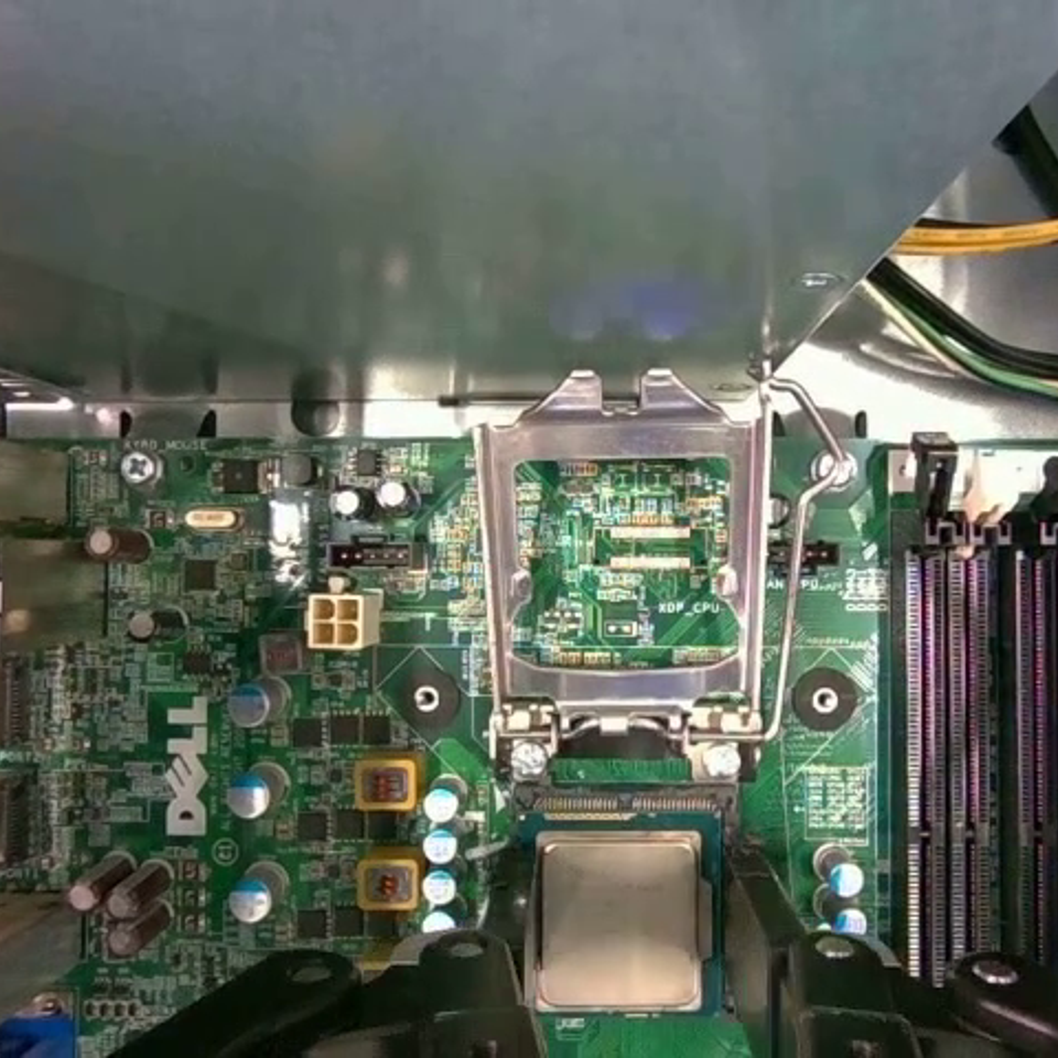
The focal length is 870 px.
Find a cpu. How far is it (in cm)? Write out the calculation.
Position in the image: (618, 918)
Endpoints: (618, 832), (618, 1012)
Apparent size = 1012 − 832 = 180 px
Actual size ≈ 3.3 cm
Depth = focal length × actual size / apparent size = 870 × 3.3 / 180 = 15.9 cm
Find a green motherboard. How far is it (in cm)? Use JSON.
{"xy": [166, 662], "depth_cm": 16.8}
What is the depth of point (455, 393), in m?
0.17
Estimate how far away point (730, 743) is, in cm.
16.3
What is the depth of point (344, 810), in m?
0.17
